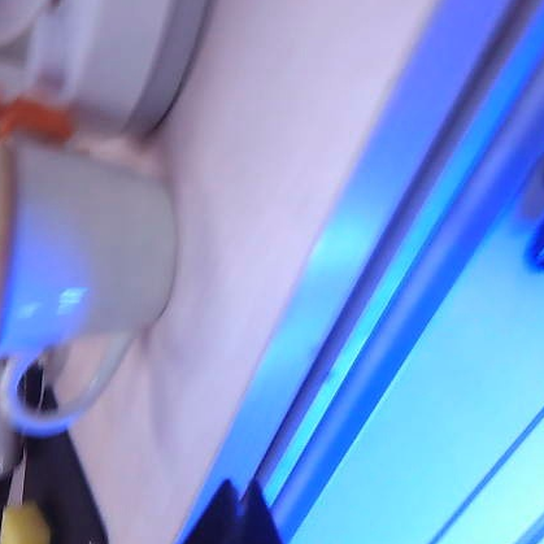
<question>If the camera focused exactly on the mug, would the sponge be blurred because it lies behind the focus or in front of the focus?
A. in front of the focus B. behind the focus</question>
<answer>B</answer>
<question>To set a cup down as far from the mug as possible, which side of the image should it go on, left or right?
A. right B. left</question>
<answer>A</answer>
<question>If the photo is trimmed a little at a time from the bottom, which of the mug or the sponge gets cut off first?
A. the mug B. the sponge</question>
<answer>B</answer>
<question>Which half of the frame is the worse place to drop a tool that must not touch the sponge, right or left?
A. right B. left</question>
<answer>B</answer>
<question>Would a small pan to the left move the sponge closer to the edge of the picture?
A. yes B. no</question>
<answer>B</answer>
